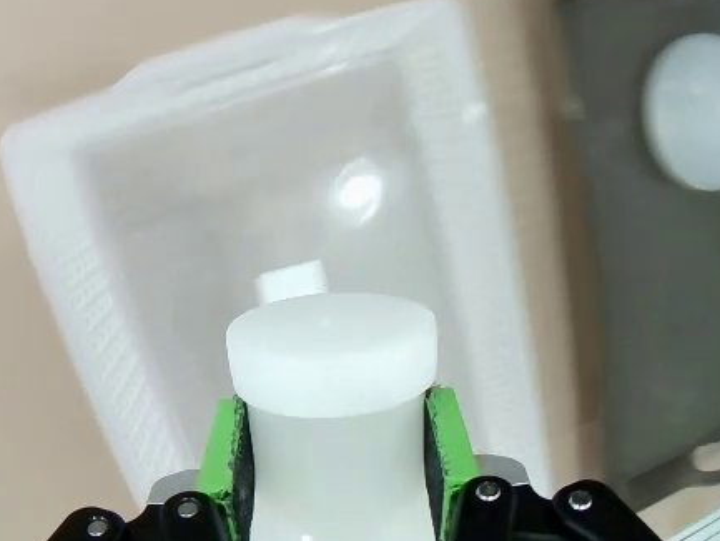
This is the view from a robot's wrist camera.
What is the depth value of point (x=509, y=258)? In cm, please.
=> Estimated at 37 centimeters.
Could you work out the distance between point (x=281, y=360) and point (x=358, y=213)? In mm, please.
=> Around 222 millimeters, point to point.
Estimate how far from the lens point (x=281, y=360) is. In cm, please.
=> Depth: 13 centimeters.
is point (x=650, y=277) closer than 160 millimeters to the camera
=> No.
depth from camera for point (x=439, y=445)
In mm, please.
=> Looks like 127 millimeters.
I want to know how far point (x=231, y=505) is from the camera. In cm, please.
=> Point (x=231, y=505) sits about 11 centimeters away.
